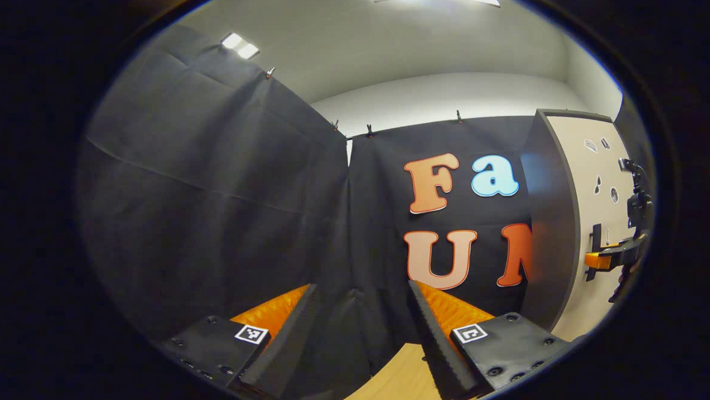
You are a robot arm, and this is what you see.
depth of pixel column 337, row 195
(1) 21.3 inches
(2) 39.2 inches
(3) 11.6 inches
2
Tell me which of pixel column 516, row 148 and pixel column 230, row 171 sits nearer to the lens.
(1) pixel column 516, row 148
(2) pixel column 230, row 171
2
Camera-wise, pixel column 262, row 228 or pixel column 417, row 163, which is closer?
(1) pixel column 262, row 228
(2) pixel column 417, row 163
1
